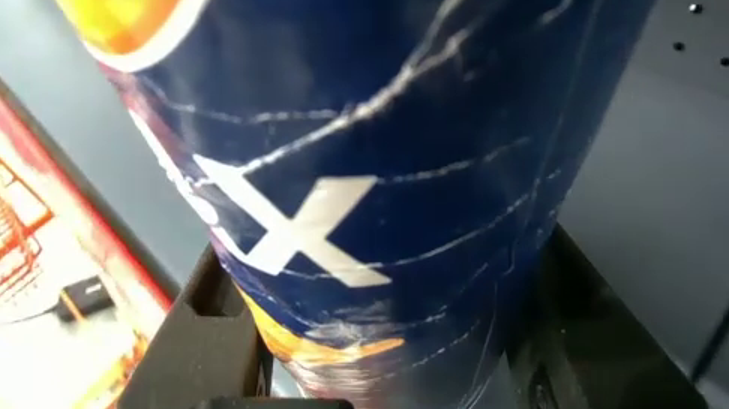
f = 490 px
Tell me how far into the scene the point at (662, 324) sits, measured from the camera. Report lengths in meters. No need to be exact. I'd say 0.22 meters.
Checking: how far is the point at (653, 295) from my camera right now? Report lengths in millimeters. Looks like 234 millimeters.
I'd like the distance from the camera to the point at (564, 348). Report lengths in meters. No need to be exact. The camera is 0.08 meters from the point at (564, 348).
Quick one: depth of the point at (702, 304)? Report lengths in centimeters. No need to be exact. Estimated at 23 centimeters.
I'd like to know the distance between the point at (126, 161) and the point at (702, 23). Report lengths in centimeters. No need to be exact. Approximately 37 centimeters.
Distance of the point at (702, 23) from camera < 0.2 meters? Nope
